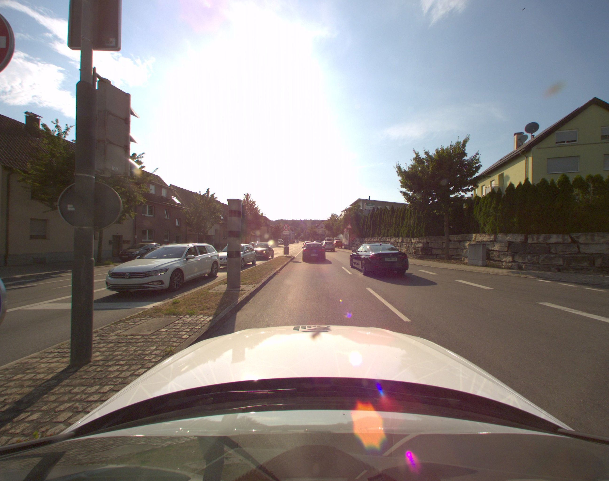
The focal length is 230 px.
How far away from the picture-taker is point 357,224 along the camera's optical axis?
36.1 m

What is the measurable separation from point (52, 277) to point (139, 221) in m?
14.8

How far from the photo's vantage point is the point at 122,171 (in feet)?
10.1

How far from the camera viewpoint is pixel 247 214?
147 ft

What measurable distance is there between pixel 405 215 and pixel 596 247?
12.6 m

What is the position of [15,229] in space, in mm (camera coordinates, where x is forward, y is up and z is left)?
(14372, 594, 18479)

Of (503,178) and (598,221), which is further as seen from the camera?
(503,178)

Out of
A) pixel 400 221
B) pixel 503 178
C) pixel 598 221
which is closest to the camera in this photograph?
pixel 598 221

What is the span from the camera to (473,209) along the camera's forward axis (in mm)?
15759

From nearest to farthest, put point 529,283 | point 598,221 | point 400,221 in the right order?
point 529,283 → point 598,221 → point 400,221

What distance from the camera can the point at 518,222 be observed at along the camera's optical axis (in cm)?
1146

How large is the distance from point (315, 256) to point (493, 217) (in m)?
10.8

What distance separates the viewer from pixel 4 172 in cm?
1383

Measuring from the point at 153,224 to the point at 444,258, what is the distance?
29.2 metres

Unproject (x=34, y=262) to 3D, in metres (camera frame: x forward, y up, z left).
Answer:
(15.34, -1.58, 18.44)

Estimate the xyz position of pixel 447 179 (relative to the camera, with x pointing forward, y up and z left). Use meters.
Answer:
(13.27, 3.44, -8.07)

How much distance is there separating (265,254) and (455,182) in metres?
14.4

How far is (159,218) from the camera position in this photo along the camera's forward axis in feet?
88.6

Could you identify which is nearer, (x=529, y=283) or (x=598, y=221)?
(x=529, y=283)

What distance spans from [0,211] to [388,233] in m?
29.0

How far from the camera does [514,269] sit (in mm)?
10486

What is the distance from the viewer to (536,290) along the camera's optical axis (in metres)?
6.43

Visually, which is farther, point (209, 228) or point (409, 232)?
point (209, 228)
